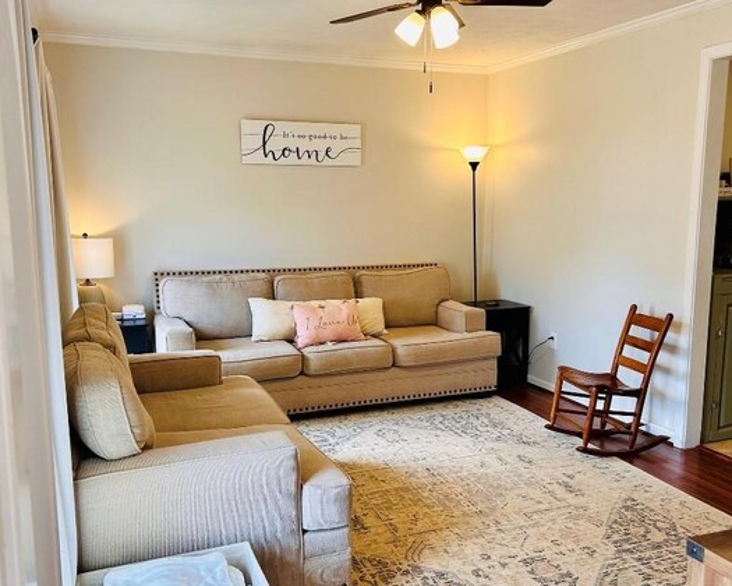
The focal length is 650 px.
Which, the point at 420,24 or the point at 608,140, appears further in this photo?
the point at 608,140

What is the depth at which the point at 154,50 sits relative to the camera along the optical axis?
4406 mm

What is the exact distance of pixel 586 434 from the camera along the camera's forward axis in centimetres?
371

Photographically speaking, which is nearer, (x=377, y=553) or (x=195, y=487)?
(x=195, y=487)

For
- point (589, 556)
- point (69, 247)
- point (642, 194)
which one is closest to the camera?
point (589, 556)

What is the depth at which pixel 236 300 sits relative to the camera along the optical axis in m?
4.53

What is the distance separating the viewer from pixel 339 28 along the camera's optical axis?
13.3 ft

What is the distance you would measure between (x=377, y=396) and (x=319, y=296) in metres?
0.87

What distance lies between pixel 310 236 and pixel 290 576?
3183 mm

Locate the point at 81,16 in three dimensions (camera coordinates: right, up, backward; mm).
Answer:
(-1652, 1607, -3745)

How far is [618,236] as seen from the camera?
4.22 metres

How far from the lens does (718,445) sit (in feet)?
12.7

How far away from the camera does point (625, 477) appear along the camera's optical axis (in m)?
3.38

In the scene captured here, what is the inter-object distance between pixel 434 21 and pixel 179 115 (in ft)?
7.55

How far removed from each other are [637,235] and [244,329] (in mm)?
2650

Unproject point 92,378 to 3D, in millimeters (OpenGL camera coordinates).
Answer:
(-851, -267, -1999)

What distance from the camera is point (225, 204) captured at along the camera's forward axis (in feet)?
15.5

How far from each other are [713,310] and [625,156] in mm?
1082

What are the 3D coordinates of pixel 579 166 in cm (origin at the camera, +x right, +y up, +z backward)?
(147, 87, -451)

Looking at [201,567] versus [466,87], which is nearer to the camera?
[201,567]

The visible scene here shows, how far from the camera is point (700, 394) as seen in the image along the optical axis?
3.81m

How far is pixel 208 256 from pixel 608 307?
2.81 metres

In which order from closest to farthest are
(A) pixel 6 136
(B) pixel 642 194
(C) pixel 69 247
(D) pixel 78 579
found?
(A) pixel 6 136 → (D) pixel 78 579 → (C) pixel 69 247 → (B) pixel 642 194
